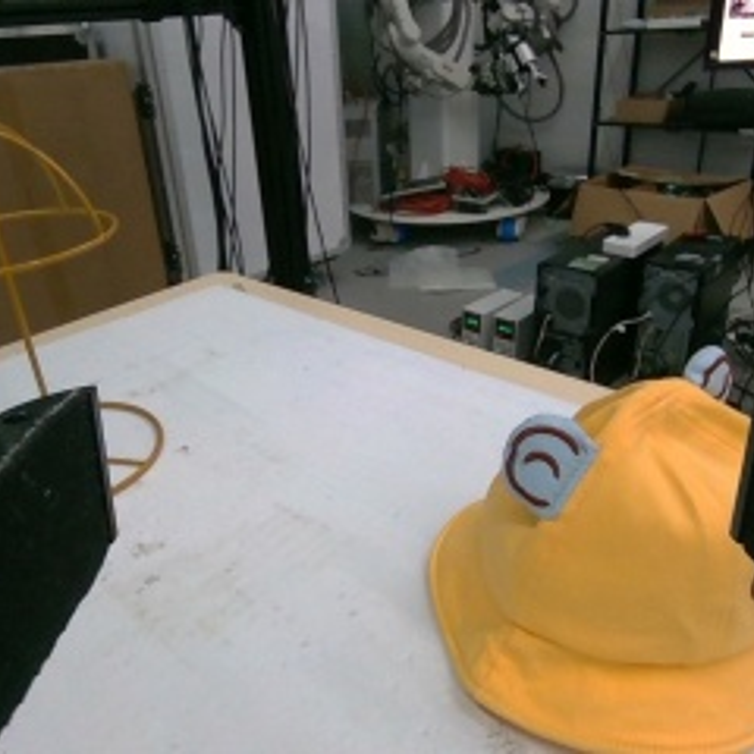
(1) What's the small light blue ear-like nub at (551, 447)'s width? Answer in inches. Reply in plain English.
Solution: The small light blue ear-like nub at (551, 447) is approximately 1.3 inches in width.
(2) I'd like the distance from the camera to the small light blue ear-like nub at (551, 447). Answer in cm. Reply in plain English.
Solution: In camera coordinates, the small light blue ear-like nub at (551, 447) has a depth of 30.1 centimetres.
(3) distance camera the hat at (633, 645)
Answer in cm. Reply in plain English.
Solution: The distance between the lens and the hat at (633, 645) is 29.3 centimetres.
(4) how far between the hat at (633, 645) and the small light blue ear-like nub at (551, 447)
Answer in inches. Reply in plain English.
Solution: In the real scene, the hat at (633, 645) and the small light blue ear-like nub at (551, 447) are separated by 3.6 inches, point to point.
